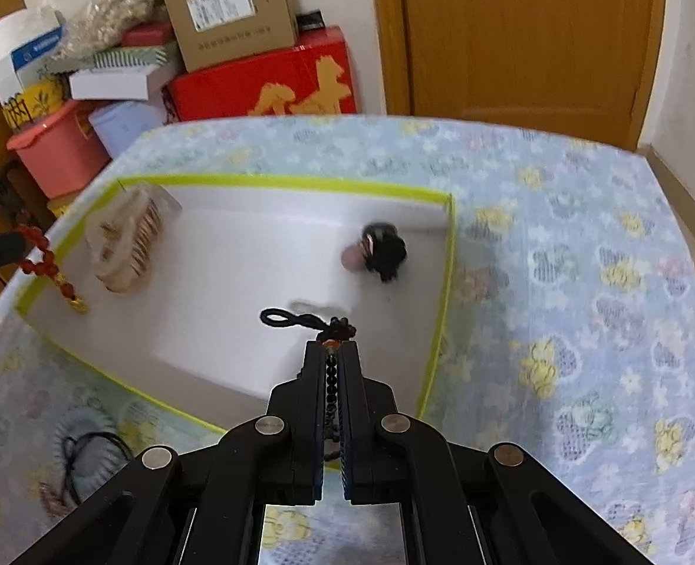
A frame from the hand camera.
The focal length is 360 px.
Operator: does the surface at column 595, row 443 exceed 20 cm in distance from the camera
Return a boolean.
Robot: false
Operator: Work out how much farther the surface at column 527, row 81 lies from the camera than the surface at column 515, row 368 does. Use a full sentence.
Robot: In this image, the surface at column 527, row 81 is behind the surface at column 515, row 368 by roughly 62.8 cm.
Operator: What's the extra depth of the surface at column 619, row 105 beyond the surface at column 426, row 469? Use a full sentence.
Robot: From the viewpoint, the surface at column 619, row 105 is farther than the surface at column 426, row 469 by approximately 74.6 cm.
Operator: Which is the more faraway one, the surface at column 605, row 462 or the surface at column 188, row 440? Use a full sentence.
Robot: Of the surface at column 605, row 462 and the surface at column 188, row 440, the more remote from the camera is the surface at column 188, row 440.
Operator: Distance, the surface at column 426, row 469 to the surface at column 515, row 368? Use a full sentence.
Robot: The surface at column 515, row 368 lies at a distance from the surface at column 426, row 469 of about 11.8 cm.
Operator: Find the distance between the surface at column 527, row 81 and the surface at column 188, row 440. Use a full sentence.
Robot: Taking depth into account, the surface at column 527, row 81 and the surface at column 188, row 440 are 105.5 cm apart.
